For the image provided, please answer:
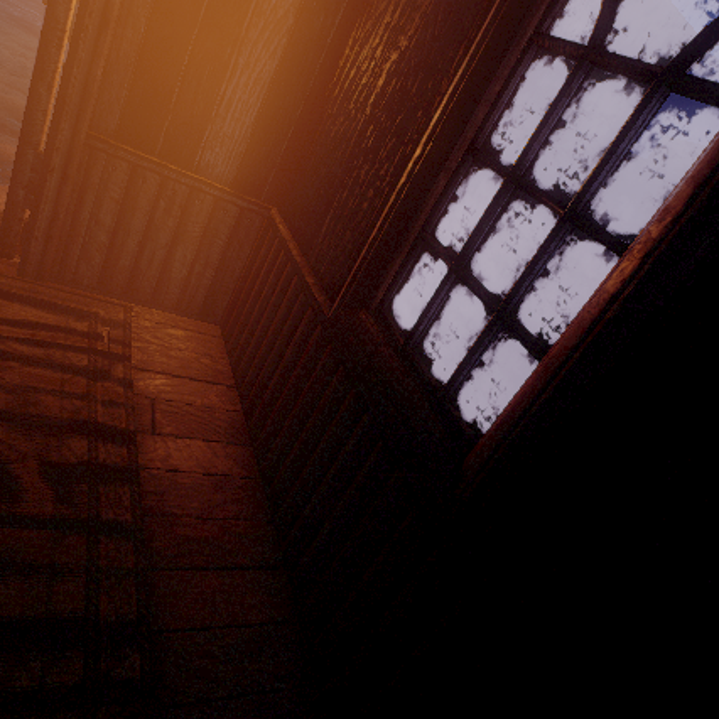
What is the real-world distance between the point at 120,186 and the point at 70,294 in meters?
0.66

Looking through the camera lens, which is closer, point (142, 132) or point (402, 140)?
point (402, 140)

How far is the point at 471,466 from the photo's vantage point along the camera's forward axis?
4.78ft

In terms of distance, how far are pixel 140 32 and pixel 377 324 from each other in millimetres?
1864

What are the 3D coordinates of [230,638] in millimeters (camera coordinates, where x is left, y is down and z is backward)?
(449, 985, -1882)

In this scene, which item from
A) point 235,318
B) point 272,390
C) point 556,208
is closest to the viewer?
point 556,208

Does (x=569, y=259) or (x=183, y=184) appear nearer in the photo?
(x=183, y=184)

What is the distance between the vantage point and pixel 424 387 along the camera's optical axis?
1804 mm

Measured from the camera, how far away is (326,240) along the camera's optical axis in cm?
268

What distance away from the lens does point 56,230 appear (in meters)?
2.98

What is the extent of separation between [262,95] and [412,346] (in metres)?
1.84

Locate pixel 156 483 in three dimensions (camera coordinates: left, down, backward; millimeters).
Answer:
(849, 528, -2313)

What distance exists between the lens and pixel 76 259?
3.14 metres

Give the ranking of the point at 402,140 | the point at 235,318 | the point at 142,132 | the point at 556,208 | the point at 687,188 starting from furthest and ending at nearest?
the point at 235,318 → the point at 142,132 → the point at 402,140 → the point at 556,208 → the point at 687,188

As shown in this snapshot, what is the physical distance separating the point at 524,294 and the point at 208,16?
7.21 ft

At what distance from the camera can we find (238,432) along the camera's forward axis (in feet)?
9.33

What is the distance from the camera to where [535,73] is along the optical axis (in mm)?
1830

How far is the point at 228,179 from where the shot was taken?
10.5 ft

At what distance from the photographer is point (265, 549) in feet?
7.49

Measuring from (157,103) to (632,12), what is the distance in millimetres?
32304

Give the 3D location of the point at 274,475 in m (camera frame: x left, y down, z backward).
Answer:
(0.39, 0.54, -2.52)

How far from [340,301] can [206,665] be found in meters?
1.41

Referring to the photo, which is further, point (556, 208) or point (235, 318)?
point (235, 318)
